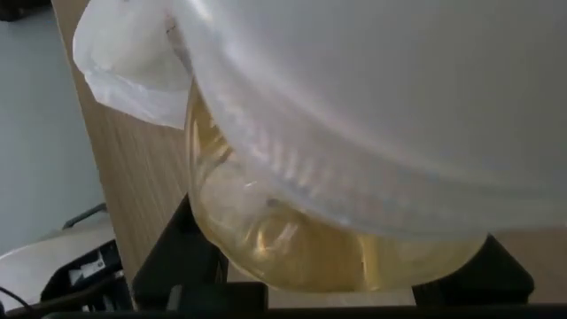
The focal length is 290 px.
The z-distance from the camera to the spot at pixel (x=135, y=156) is 35 centimetres.
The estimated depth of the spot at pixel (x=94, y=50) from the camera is 35 centimetres.
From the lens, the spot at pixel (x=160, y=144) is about 36 centimetres away.
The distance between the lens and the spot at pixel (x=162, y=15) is 40 centimetres.
